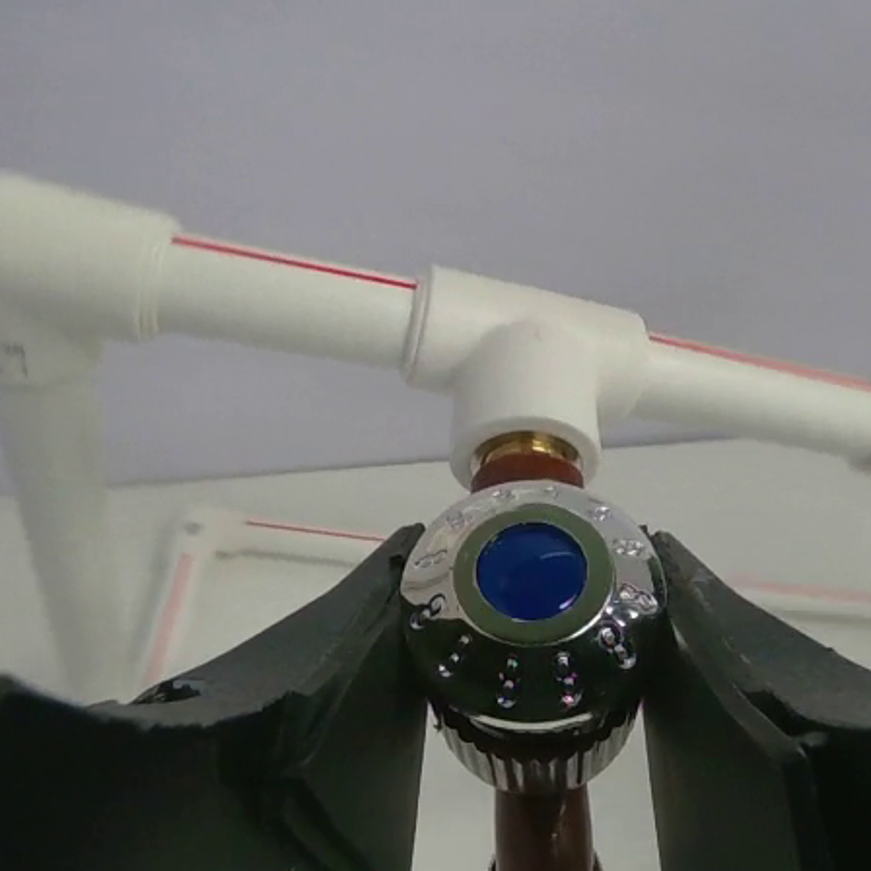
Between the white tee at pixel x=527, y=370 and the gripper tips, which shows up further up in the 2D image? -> In the 2D image, the white tee at pixel x=527, y=370 appears further up.
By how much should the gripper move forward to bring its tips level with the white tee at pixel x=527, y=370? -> Looks like 55 millimeters.
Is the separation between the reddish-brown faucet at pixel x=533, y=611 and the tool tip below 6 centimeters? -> Yes.
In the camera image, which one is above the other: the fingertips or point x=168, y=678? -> In the camera image, the fingertips are above point x=168, y=678.
